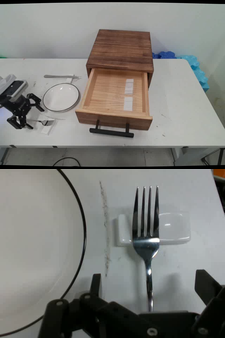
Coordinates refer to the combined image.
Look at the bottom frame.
Along the camera's viewing axis, the plate at (34, 250) is 225 millimeters out.
The white block at (172, 229) is at a depth of 233 millimeters.
From where the picture was taken, the surface at (214, 246) is about 242 millimeters away.
The fork at (146, 250) has a depth from the camera of 221 millimeters.
A string stretched from the plate at (34, 250) to the fork at (146, 250) would measure 117 millimeters.
The distance from the camera to the surface at (81, 215) comes out to 211 millimeters.
The distance between the lens and the surface at (68, 280) is 209 millimeters.
As the crow flies, the surface at (68, 280) to the surface at (48, 261) is 34 millimeters.
